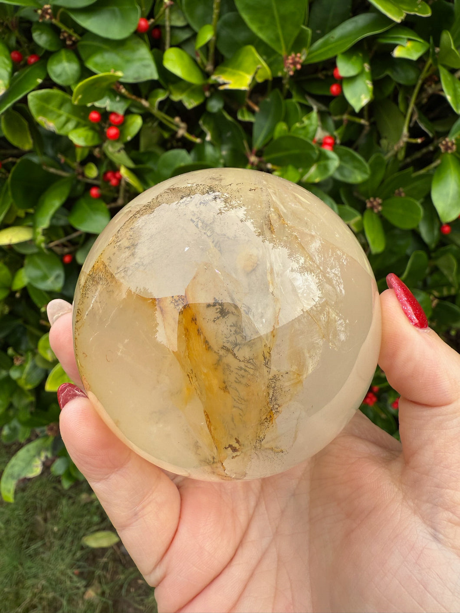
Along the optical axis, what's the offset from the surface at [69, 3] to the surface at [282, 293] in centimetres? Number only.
-5.9
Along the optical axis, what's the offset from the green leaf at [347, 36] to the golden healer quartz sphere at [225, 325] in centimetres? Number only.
-7.0
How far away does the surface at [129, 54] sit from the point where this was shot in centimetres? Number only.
29.5
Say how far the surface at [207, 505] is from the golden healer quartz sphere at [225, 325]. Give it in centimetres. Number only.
10.3
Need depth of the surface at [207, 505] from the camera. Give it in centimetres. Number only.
29.5
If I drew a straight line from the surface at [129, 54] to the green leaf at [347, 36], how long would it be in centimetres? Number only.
8.7
